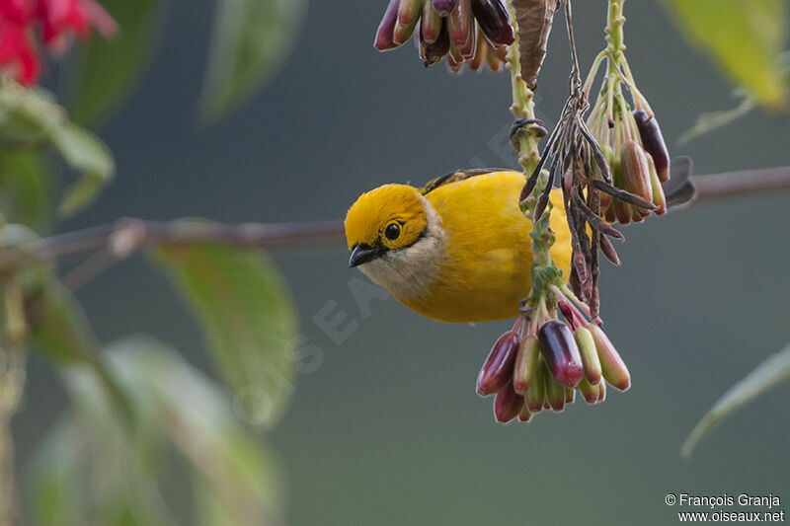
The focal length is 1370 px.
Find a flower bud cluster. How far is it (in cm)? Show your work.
Location: (630, 148)
Edges: (610, 59), (642, 219)
Size in pixels = √((642 − 610)² + (219 − 59)²) = 163 px
Real size ≈ 5.0 cm
Distance from the camera = focal length × real size / size in pixels = 1370 × 5.0 / 163 = 42.0 cm
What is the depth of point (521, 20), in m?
0.399
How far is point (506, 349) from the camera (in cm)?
42.5
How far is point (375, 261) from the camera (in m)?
0.597
